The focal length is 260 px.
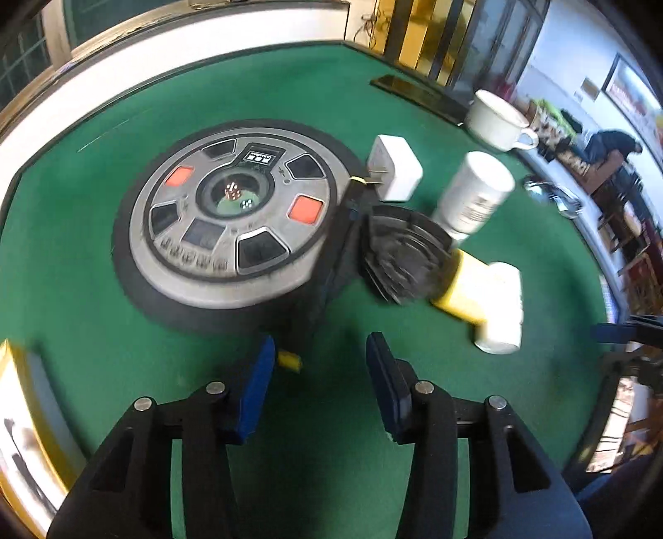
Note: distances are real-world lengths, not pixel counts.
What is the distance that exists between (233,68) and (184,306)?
423 millimetres

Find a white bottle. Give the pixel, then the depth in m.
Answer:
(477, 195), 0.125 m

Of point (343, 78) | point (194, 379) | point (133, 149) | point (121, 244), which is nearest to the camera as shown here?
point (194, 379)

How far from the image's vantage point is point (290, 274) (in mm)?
161

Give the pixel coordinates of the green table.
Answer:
[83,299]

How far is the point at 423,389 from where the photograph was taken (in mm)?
74

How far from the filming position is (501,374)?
14.1cm

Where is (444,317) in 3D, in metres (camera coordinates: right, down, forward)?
(0.085, 0.031, 0.158)

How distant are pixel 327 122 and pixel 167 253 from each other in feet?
0.68

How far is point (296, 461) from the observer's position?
113 mm

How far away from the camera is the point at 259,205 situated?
0.600ft

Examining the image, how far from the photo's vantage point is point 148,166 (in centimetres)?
19.9

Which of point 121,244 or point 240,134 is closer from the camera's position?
point 121,244

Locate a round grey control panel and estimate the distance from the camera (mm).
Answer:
[232, 224], 174 mm

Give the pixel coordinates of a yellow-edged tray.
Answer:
(17,415)

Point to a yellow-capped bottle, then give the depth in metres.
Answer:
[481,294], 0.132 metres

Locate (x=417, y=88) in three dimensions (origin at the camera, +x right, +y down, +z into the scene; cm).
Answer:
(16.6, -30.9, 32.1)

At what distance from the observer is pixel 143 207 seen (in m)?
0.18

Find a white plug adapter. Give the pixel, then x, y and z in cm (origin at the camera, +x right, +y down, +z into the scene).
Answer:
(396, 166), at (5.5, -7.6, 16.5)

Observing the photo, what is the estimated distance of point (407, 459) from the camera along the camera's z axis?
116mm

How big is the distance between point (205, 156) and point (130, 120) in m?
0.21

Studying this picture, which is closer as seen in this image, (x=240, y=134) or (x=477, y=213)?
(x=477, y=213)

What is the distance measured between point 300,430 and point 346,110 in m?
0.32
